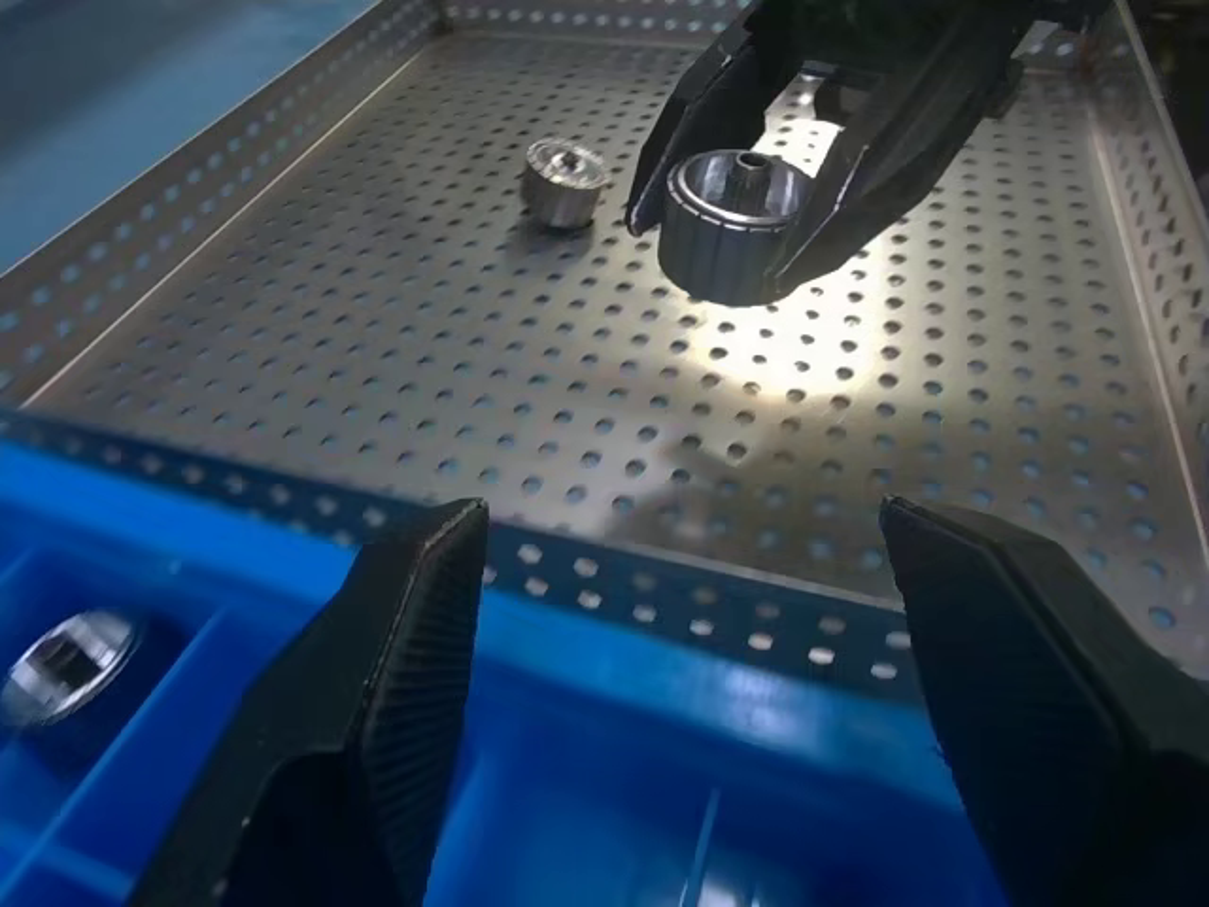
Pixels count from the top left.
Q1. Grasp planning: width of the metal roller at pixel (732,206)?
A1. Close to 27 mm.

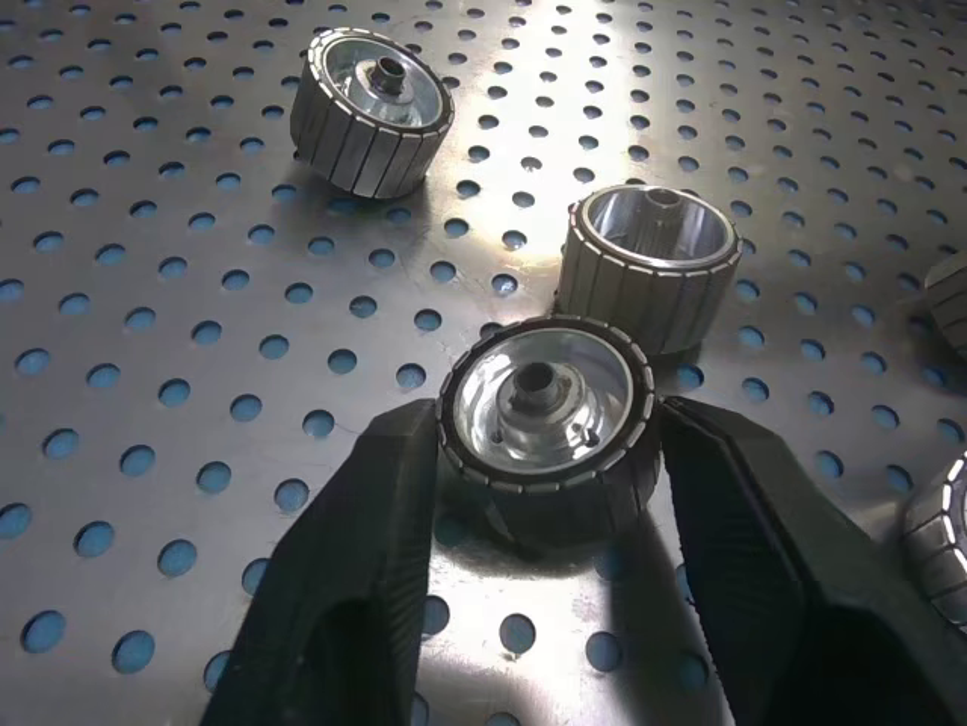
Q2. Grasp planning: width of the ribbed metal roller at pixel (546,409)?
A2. Close to 35 mm.

